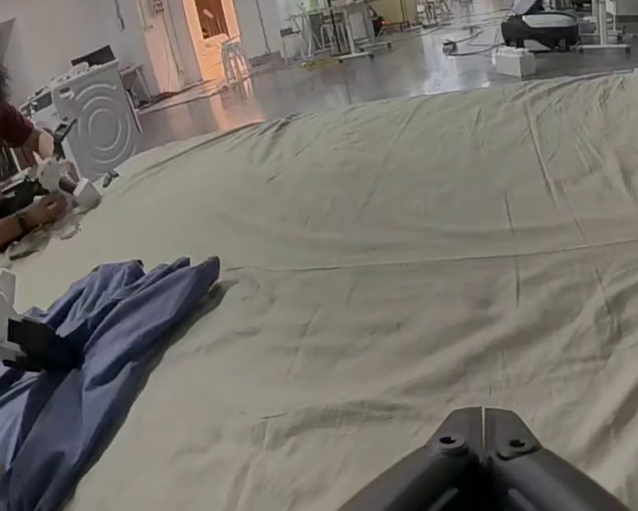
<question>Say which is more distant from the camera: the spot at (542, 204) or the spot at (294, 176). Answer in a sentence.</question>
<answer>Comparing how far the spot at (542, 204) and the spot at (294, 176) are from the camera, the farther is the spot at (294, 176).</answer>
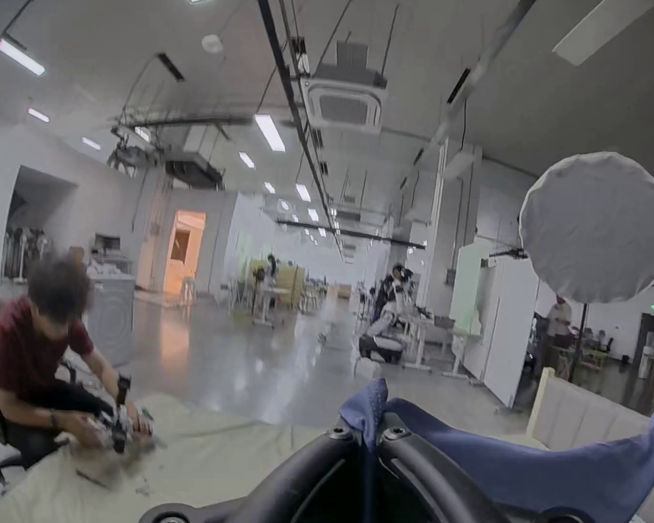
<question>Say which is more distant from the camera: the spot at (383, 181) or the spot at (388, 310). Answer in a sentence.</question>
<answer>Comparing how far the spot at (383, 181) and the spot at (388, 310) are from the camera, the farther is the spot at (383, 181).</answer>
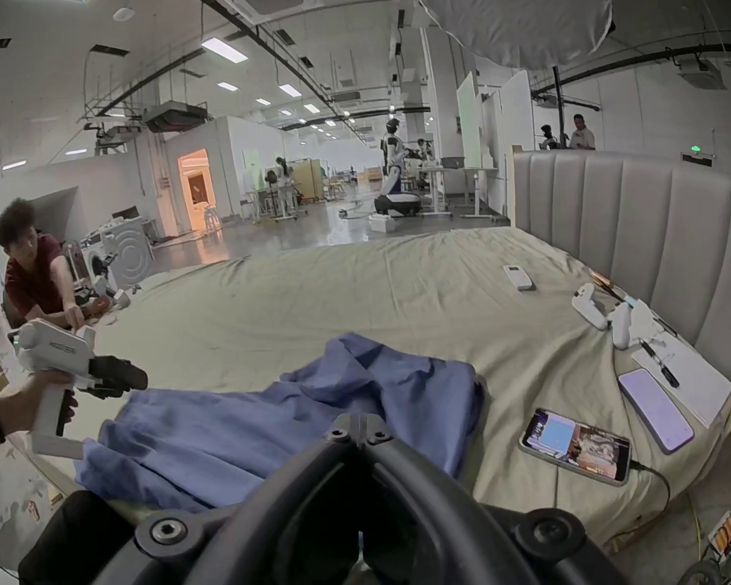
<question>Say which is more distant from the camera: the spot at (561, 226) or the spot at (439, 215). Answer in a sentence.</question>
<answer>Comparing how far the spot at (561, 226) and the spot at (439, 215) are from the camera, the farther is the spot at (439, 215).</answer>
